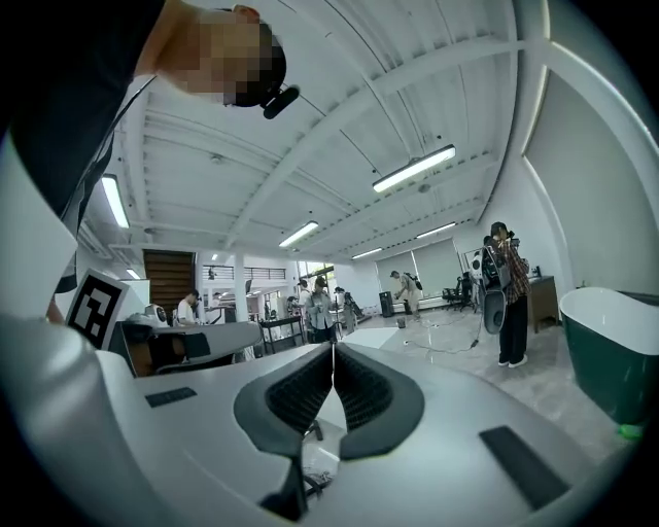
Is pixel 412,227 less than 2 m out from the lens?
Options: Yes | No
No
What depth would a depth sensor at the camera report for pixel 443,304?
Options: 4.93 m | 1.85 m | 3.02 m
4.93 m
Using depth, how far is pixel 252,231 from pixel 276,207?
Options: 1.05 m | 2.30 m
1.05 m
